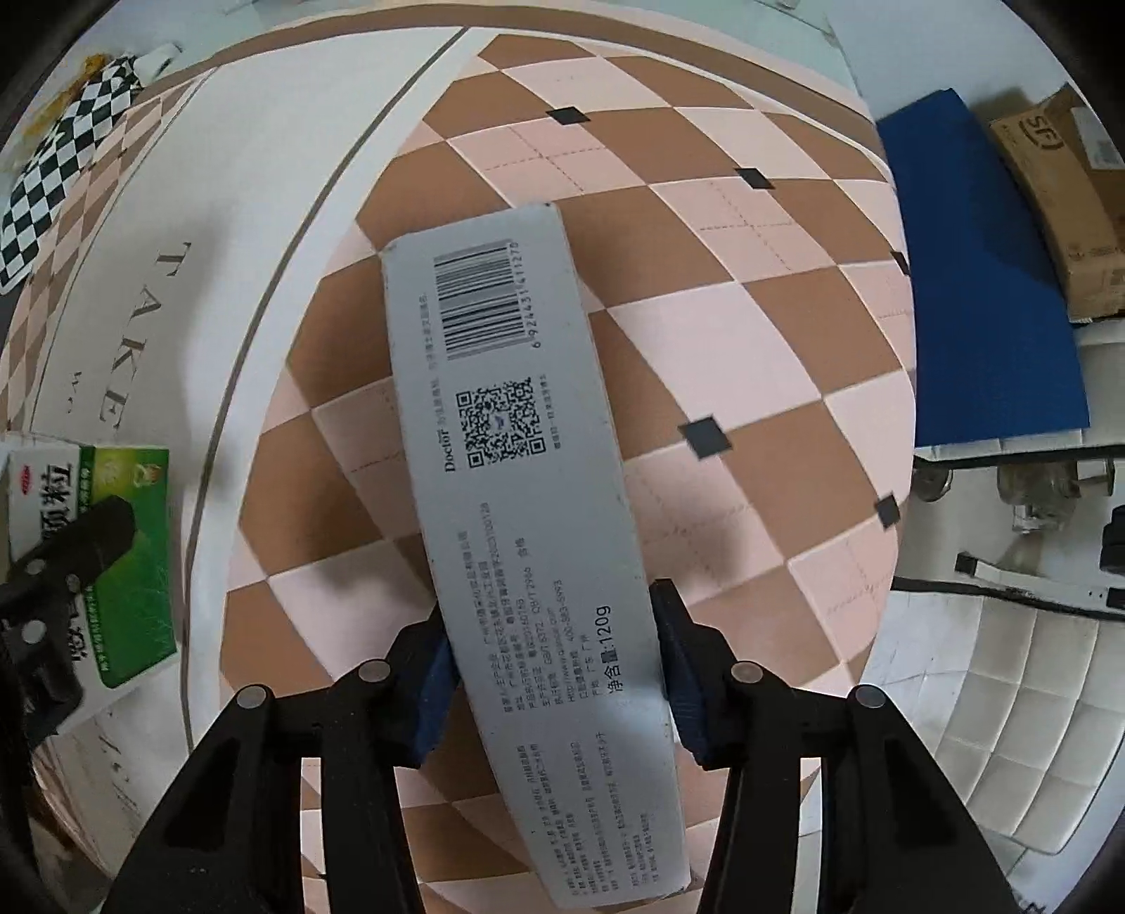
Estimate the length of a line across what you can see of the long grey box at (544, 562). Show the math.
Physical size ≈ 4.4 cm
Edges: (435, 586), (638, 542)
Apparent size = sqrt((638 - 435)^2 + (586 - 542)^2) = 208 px
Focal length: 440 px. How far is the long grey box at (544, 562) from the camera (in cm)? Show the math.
Depth = focal length * physical size / apparent size = 440 * 4.4 / 208 = 9.3 cm
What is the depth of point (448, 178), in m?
0.163
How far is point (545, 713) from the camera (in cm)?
8.6
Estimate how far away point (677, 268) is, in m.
0.163
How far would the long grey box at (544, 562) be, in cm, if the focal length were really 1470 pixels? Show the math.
Depth = focal length * physical size / apparent size = 1470 * 4.4 / 208 = 31.1 cm
